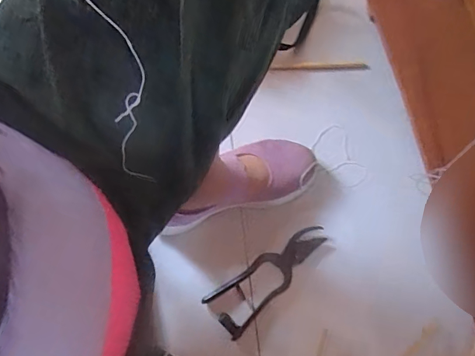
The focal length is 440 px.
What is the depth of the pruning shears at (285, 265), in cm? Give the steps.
Edge pixels: (221, 324), (328, 237)
Real span across the line of sight ≈ 19.5 cm
Span in the image = sqrt((328 - 221)^2 + (324 - 237)^2) = 138 px
Depth = focal length * real span / span in the image = 440 * 19.5 / 138 = 62.2 cm
